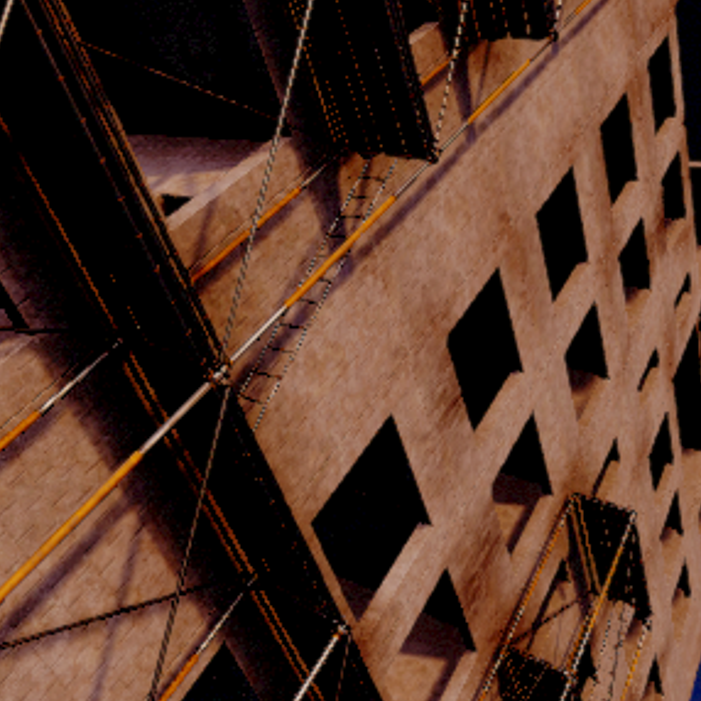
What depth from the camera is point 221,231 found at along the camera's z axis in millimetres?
9579

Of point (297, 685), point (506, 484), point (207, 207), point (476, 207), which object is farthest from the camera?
point (506, 484)

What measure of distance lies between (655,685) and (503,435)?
64.6ft

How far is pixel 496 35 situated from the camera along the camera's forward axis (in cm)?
1237

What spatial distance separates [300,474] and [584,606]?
1394cm

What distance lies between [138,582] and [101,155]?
5.45 meters

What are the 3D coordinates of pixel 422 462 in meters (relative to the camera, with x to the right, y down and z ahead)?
(1.34, 1.81, 14.35)

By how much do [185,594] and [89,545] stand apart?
1.51m

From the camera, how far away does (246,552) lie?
34.7 feet

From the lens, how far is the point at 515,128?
1491 centimetres

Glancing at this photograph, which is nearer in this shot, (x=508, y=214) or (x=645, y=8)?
(x=508, y=214)

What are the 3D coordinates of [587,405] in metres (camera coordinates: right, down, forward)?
(6.42, 1.37, 21.23)

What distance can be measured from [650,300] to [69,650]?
19.3 m

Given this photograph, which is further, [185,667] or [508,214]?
[508,214]

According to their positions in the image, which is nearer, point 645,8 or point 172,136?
point 172,136

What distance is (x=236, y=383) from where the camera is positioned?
407 inches

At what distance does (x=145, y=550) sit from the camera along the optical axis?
9.83 metres

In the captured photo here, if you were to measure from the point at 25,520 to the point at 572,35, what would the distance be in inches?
554

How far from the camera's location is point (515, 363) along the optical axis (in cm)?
1705

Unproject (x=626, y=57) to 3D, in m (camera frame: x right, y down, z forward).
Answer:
(7.32, -7.71, 19.03)

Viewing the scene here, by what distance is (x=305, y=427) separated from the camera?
1160cm

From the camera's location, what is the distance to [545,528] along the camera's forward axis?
19.4 meters

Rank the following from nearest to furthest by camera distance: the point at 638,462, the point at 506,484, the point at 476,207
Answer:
1. the point at 476,207
2. the point at 506,484
3. the point at 638,462
